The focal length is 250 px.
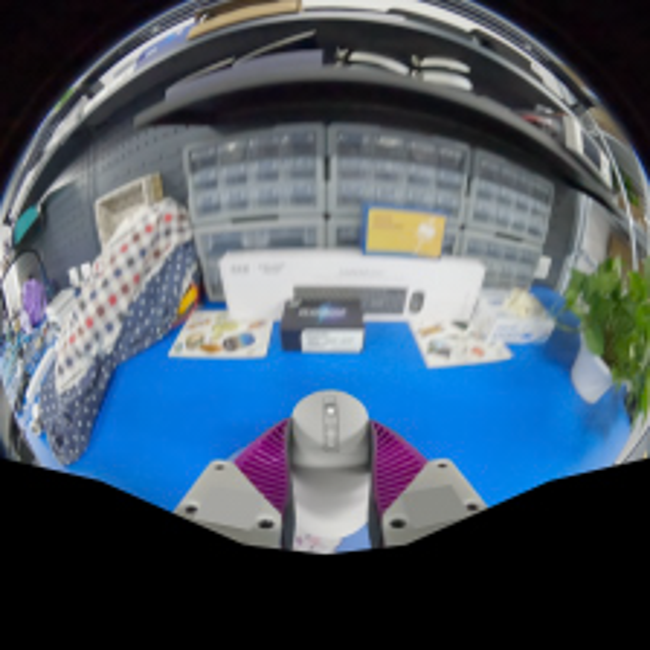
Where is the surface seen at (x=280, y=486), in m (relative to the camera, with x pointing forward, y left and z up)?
(0.083, 0.018, -0.063)

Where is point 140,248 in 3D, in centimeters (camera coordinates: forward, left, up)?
(40.4, 38.4, 15.8)

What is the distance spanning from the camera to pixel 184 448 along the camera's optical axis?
0.28 meters

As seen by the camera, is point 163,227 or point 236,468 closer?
point 236,468

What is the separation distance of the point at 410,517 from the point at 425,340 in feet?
1.43

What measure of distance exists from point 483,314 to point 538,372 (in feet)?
0.61

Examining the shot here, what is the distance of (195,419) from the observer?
12.82 inches

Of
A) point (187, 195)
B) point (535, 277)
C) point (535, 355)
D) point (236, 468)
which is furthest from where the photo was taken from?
point (535, 277)

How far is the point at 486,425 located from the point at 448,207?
40.7 centimetres

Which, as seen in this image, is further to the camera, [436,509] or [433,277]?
[433,277]

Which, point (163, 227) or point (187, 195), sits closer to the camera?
point (163, 227)

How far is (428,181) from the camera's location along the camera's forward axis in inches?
15.82

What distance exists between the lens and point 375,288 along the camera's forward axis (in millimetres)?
472

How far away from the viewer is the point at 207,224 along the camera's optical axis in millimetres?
461

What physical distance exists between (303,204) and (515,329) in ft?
1.66

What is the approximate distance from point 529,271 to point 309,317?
23.39 inches

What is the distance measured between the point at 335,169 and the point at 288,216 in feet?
0.42

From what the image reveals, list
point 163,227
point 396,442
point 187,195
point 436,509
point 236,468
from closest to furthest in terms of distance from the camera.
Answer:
point 436,509
point 236,468
point 396,442
point 163,227
point 187,195

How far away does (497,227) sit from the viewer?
0.44 m

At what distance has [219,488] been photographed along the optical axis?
0.07 metres

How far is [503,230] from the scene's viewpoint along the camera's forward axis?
444mm

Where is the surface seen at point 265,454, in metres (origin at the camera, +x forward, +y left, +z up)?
(0.107, 0.029, -0.062)

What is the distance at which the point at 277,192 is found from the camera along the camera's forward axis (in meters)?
0.43
